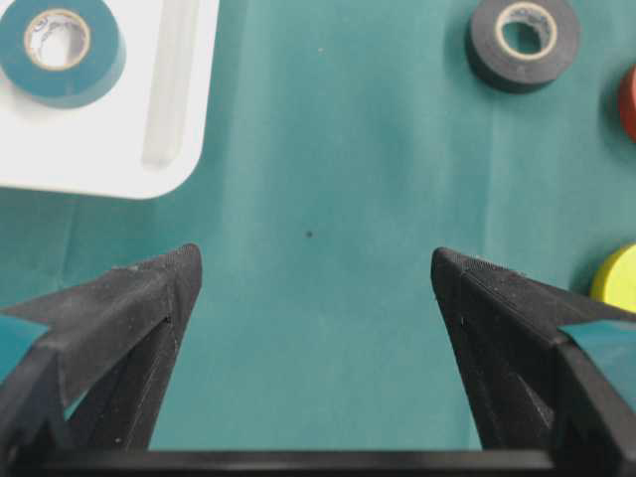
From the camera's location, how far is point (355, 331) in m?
0.37

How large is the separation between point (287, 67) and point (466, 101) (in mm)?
113

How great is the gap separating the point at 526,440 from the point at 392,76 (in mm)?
304

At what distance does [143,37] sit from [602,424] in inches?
14.38

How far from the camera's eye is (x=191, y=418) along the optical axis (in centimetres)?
35.8

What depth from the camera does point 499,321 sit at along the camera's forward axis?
0.387 ft

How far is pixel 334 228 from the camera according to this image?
0.38m

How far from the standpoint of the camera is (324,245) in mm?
376

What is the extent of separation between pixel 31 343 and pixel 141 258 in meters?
0.28

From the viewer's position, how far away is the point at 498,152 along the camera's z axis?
0.39 metres

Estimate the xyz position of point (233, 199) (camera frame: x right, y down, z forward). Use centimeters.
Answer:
(-4.5, -2.0, 37.7)

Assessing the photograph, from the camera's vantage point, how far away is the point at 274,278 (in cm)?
37.2

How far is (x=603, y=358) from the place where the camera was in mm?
91

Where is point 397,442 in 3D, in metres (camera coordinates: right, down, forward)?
(0.052, 0.120, 0.361)

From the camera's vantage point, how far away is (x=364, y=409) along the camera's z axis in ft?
1.19

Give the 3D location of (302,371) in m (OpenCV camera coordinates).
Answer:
(-0.003, 0.080, 0.365)

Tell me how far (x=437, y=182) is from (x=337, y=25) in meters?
0.12

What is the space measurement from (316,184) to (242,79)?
0.08 m
